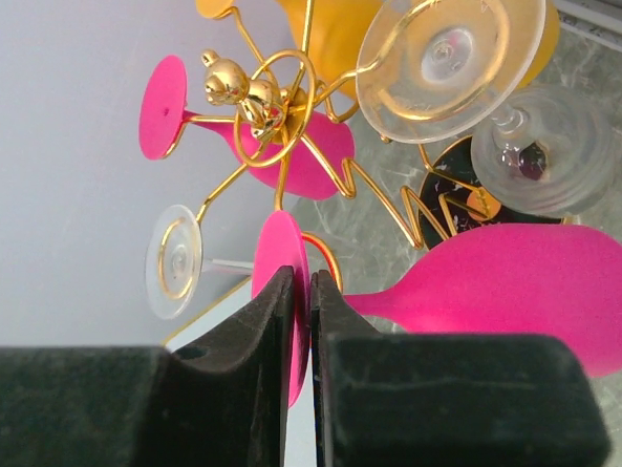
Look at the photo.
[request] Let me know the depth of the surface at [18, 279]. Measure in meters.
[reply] Looks like 0.503 m.
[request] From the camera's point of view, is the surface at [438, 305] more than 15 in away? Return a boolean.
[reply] false
